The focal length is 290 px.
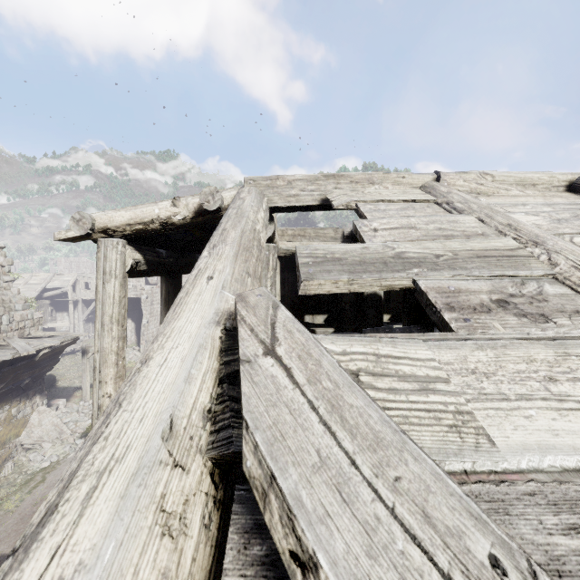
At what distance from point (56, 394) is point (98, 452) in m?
27.3

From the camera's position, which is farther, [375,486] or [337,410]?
[337,410]

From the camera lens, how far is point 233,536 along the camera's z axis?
76cm

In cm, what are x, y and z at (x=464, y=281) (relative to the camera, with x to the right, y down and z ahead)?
(117, -6, 194)

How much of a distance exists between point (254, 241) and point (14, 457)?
19.8m

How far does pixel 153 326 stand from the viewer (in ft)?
103

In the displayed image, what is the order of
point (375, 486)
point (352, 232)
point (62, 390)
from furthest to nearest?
1. point (62, 390)
2. point (352, 232)
3. point (375, 486)

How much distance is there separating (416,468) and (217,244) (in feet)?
6.35

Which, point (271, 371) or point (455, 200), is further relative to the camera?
point (455, 200)

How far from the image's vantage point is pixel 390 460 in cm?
78

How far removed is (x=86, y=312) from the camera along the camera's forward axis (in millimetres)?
36531

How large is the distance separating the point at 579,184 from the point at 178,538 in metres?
5.48

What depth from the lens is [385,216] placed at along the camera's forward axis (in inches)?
121

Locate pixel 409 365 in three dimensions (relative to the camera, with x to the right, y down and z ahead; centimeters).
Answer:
(52, 33, 127)

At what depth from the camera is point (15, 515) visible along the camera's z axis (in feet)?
37.3

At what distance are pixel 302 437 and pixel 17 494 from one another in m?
18.3

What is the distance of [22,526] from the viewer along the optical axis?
10.9 m

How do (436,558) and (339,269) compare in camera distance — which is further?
(339,269)

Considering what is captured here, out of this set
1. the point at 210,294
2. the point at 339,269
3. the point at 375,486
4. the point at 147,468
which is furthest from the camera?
the point at 339,269

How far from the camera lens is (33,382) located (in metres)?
15.1

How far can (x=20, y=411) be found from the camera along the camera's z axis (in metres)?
14.6

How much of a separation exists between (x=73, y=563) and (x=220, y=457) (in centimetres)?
40

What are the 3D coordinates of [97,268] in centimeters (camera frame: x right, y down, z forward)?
(-281, -31, 424)
